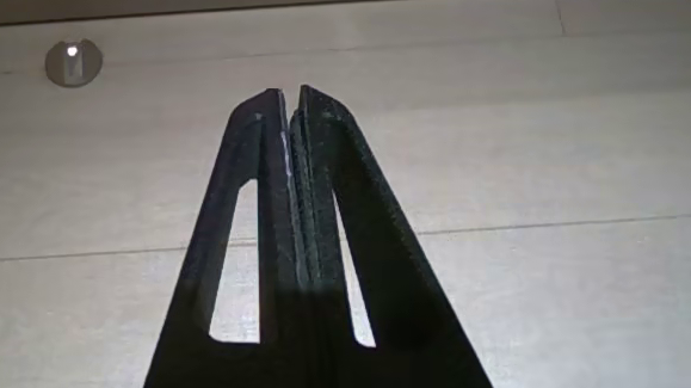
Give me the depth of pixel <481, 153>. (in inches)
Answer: roughly 30.4 in
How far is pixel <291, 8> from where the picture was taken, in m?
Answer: roughly 0.799 m
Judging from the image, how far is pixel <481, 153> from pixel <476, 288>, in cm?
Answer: roughly 13.1 cm
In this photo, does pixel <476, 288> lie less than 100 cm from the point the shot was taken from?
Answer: yes
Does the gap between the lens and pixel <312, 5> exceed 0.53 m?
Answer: yes
